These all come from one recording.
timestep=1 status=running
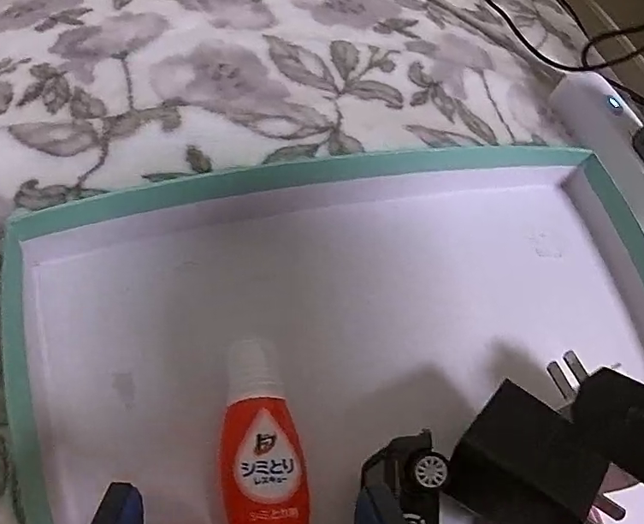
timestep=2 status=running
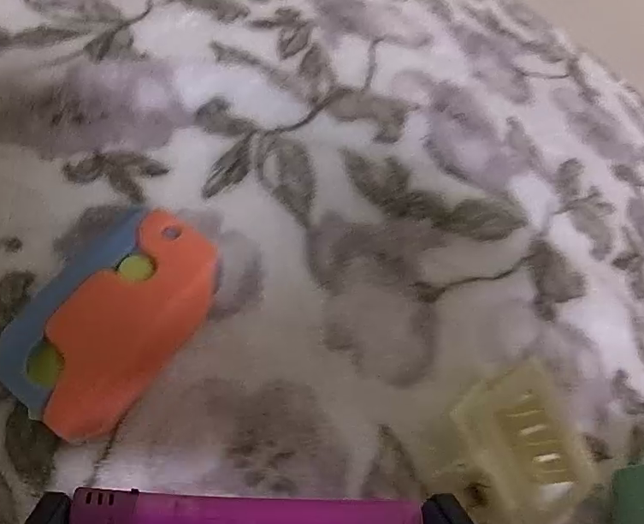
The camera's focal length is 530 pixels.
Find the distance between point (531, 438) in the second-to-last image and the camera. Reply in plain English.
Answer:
About 15.9 cm.
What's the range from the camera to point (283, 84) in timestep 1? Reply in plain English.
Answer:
27.8 cm.
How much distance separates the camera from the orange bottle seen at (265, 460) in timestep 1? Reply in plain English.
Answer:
About 15.4 cm from the camera.
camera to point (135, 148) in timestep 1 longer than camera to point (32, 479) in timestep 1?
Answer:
yes
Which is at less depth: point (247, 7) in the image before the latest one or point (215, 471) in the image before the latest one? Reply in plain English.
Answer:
Point (215, 471) in the image before the latest one is the nearer one.
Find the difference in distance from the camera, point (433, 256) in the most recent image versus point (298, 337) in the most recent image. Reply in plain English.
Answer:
Something like 3.4 cm.
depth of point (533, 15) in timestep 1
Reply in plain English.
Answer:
Estimated at 41.5 cm.
